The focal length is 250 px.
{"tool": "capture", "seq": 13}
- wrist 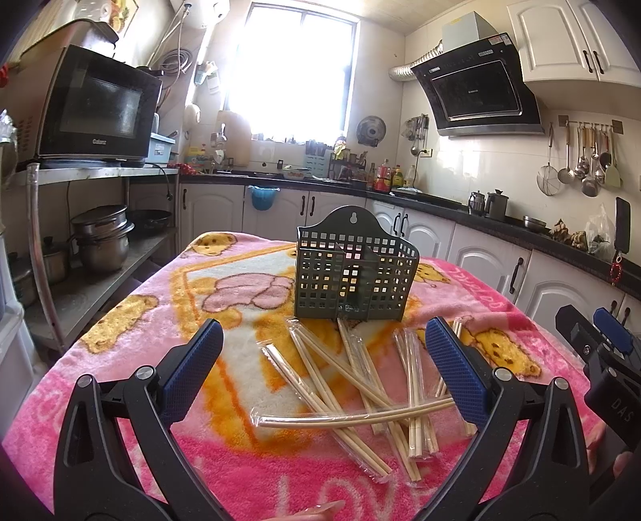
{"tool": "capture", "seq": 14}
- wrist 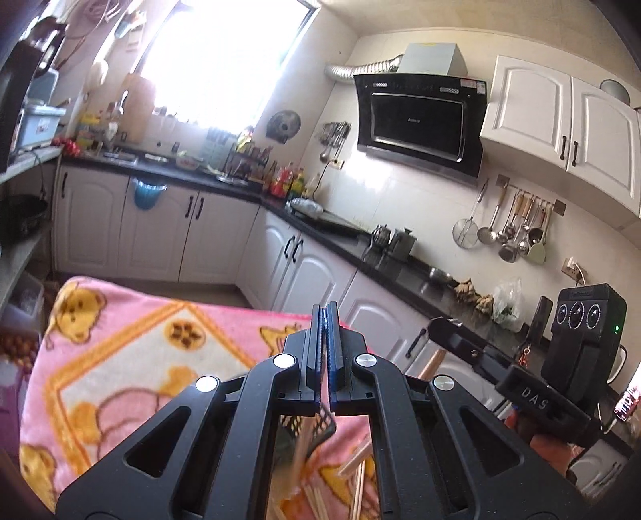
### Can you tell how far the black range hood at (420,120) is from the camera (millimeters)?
1171 millimetres

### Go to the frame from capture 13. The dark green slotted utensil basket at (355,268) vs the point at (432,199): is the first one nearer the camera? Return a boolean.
true

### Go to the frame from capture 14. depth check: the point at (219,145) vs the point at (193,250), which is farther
the point at (219,145)

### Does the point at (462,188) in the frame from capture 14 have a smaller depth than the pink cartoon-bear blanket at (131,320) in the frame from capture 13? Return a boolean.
false

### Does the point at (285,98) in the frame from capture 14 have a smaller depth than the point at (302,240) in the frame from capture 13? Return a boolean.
false

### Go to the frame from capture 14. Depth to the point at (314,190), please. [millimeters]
1844 millimetres

